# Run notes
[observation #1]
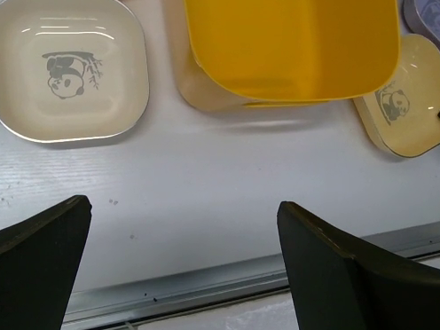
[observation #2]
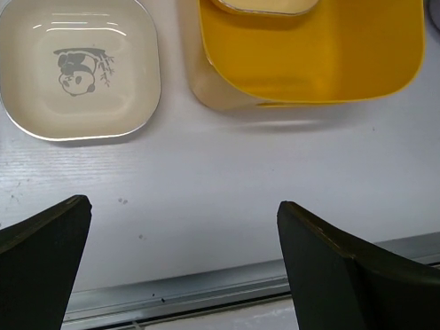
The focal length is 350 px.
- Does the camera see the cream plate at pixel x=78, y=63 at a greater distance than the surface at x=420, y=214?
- No.
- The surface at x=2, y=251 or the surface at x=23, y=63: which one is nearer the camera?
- The surface at x=2, y=251.
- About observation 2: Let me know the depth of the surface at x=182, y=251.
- 361 millimeters.
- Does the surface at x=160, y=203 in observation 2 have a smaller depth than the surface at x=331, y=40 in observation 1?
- Yes.
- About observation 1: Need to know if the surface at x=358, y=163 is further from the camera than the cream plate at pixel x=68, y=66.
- Yes.
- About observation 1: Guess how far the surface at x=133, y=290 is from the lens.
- 352 millimeters.
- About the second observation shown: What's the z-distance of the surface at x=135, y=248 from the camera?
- 347 millimeters.
